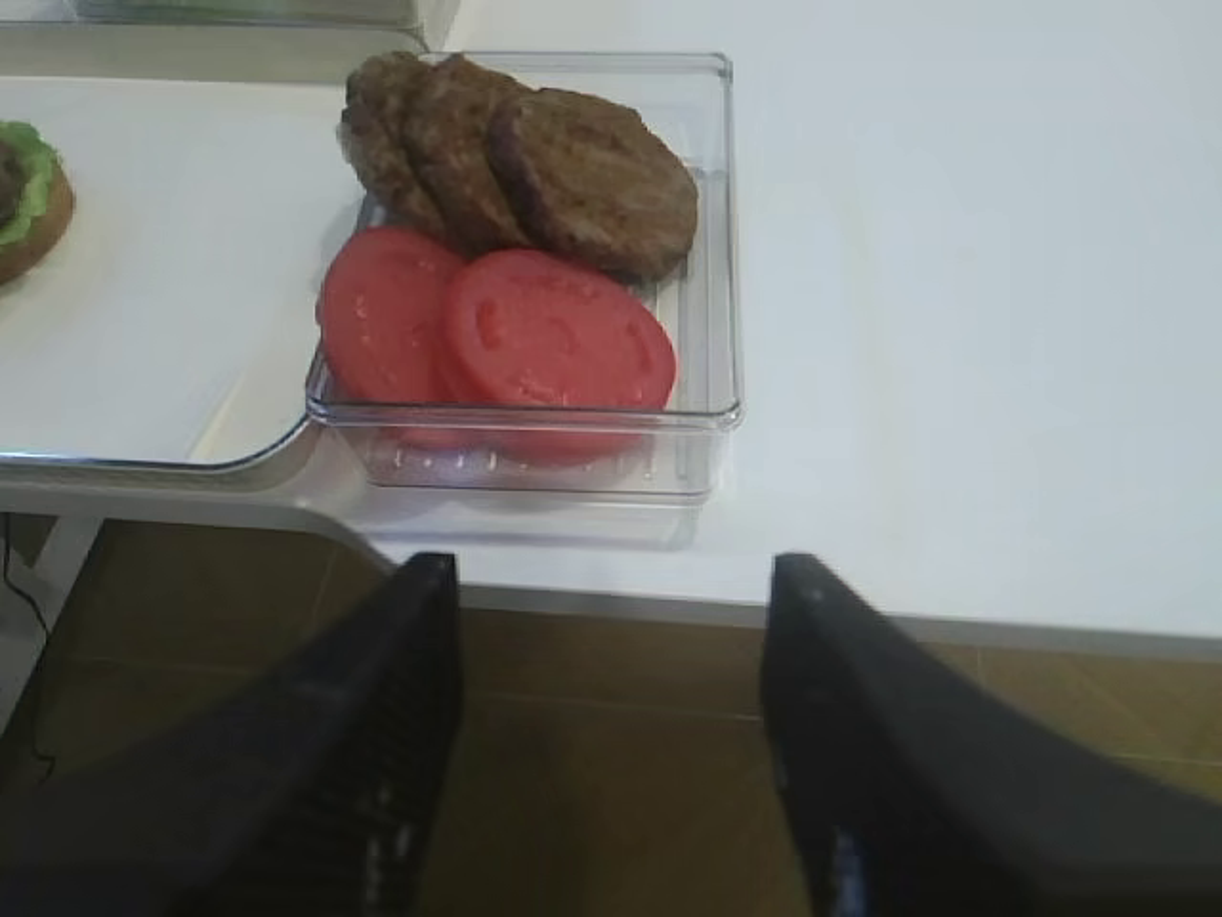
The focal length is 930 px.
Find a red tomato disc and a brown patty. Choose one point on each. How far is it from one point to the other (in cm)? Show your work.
Red tomato disc: pixel (388, 277), depth ≈ 31.4 cm
Brown patty: pixel (600, 191), depth ≈ 35.3 cm
Gap across the image ≈ 8.1 cm
Depth gap = 35.3 - 31.4 = 3.9 cm
Total distance = sqrt(gap across the image^2 + depth gap^2) = sqrt(8.1^2 + 3.9^2) = 9.0 cm
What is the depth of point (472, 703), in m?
1.18
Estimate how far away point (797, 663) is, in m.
0.10
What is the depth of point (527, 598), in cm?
30.1
